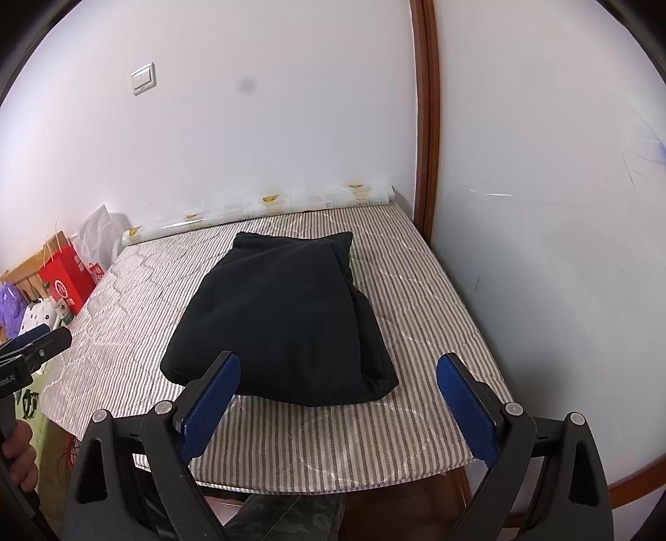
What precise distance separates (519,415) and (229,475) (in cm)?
30.7

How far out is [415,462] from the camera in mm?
227

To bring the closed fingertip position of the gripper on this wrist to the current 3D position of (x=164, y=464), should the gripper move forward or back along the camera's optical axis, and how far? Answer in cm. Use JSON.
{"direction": "back", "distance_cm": 8.6}

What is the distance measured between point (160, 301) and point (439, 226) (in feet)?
2.575

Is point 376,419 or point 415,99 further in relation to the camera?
point 415,99

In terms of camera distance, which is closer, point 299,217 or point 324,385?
point 324,385

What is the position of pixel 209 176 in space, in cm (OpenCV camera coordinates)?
(-39.9, -32.0, 65.9)

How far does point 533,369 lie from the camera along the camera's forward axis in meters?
0.345

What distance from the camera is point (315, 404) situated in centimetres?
26.8

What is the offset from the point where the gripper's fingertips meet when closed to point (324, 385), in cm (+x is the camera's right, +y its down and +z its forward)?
(-1.9, 7.9, 13.8)

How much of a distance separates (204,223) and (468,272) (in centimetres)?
74.9

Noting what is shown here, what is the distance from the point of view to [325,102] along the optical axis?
0.579 m

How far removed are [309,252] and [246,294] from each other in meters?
0.121

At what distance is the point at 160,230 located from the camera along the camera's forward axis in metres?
0.648

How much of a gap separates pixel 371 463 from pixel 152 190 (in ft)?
3.032

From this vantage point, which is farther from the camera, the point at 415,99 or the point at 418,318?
the point at 415,99

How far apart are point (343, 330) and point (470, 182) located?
0.470 m

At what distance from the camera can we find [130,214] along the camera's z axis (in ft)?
2.185

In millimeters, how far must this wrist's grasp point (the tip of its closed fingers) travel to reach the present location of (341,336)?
172

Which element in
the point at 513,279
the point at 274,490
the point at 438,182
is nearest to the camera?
the point at 274,490

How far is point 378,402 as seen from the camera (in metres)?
0.292

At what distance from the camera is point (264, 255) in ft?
1.322

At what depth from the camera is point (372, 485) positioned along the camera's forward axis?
21.5cm

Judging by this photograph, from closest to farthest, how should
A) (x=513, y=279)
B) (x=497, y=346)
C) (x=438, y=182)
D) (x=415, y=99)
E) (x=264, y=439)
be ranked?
(x=264, y=439), (x=513, y=279), (x=497, y=346), (x=415, y=99), (x=438, y=182)

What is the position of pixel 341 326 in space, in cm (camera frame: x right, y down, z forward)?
(0.1, 5.5, 31.0)

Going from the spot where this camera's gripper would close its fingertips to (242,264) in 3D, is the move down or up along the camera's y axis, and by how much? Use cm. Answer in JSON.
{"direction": "up", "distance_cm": 6.3}

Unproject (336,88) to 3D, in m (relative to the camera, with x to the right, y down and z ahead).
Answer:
(-0.013, -0.530, 0.553)
